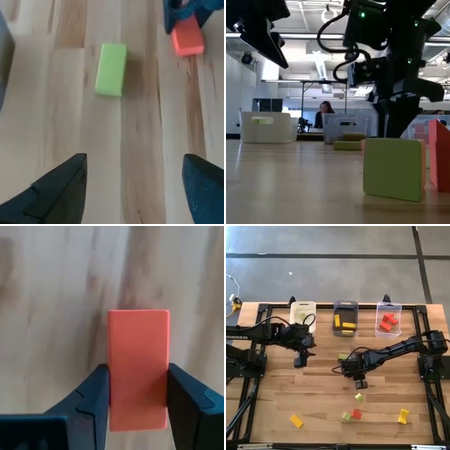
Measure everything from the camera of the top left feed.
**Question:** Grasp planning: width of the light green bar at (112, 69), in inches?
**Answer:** It's about 1.1in across.

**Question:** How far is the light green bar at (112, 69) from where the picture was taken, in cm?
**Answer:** Estimated at 29.4cm.

